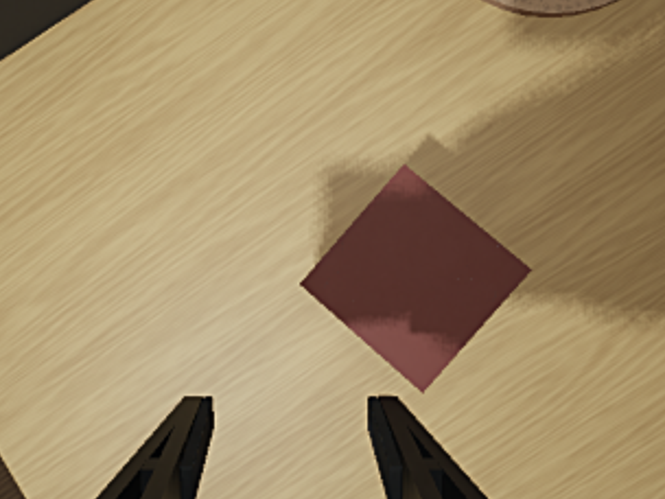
Prompt: How far off is the spot at pixel (475, 9) from the cube @ (414, 279)?
[a] 19 cm [b] 11 cm
Response: [b]

Prompt: I'd like the distance from the camera to the spot at pixel (543, 469).
[a] 21 cm [b] 93 cm [c] 44 cm
Response: [a]

Prompt: Where along the depth axis is the spot at pixel (475, 9), counting from the camera?
[a] 21 cm [b] 14 cm
Response: [a]

Prompt: Estimate the distance from the camera to the cube @ (414, 279).
[a] 3 cm [b] 2 cm [c] 7 cm [d] 16 cm
Response: [d]

Prompt: I'd like the distance from the camera to the spot at pixel (29, 303).
[a] 11 cm [b] 3 cm [c] 21 cm [d] 6 cm
Response: [c]

Prompt: camera to the spot at pixel (169, 5) distance pls
[a] 3 cm [b] 21 cm [c] 6 cm [d] 11 cm
Response: [b]

Prompt: What distance is the spot at pixel (604, 421) from the camera at?
[a] 21 cm [b] 9 cm
Response: [a]

Prompt: Given 30 cm, is the spot at pixel (407, 392) nearer the camera than that?
[a] Yes [b] No
Response: [a]

